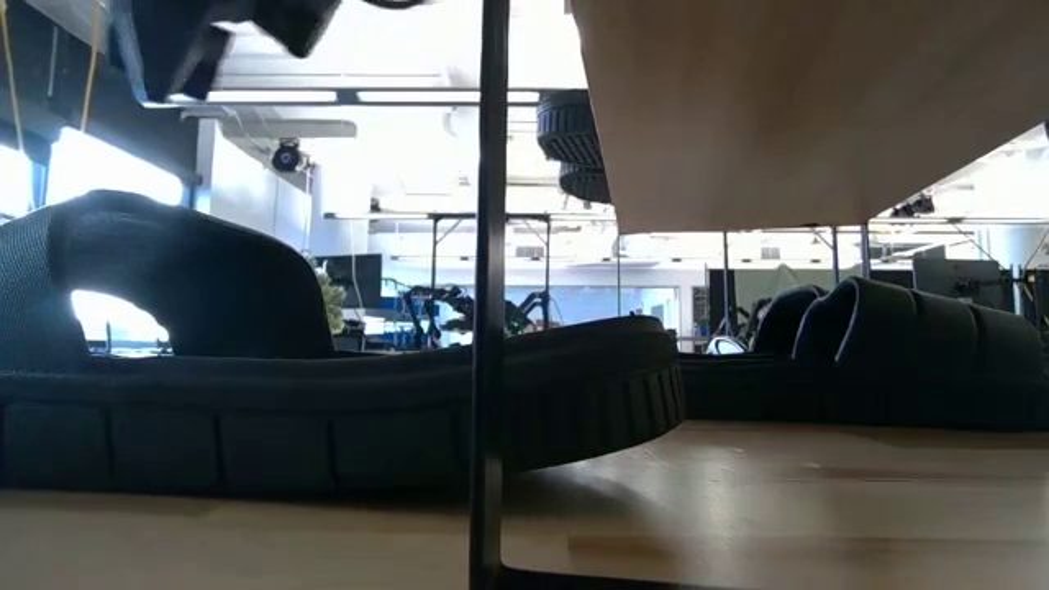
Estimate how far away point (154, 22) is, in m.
0.273
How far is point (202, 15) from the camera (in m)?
0.285
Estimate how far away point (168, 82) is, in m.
0.276
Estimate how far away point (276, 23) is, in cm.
34.8
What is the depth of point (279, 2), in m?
0.334
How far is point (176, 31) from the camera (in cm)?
27.8
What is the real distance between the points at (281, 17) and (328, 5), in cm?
3.4
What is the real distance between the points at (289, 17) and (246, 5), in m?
0.029
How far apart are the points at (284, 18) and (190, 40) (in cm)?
7.8
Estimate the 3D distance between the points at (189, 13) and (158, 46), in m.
0.026
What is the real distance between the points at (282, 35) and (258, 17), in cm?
1.7
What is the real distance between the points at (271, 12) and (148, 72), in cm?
10.2
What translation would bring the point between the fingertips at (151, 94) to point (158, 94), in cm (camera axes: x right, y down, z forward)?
0.5, 0.1, -0.2
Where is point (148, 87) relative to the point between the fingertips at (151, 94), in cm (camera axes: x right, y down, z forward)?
0.2, -0.2, -0.5
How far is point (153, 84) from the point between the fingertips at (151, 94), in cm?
0.6
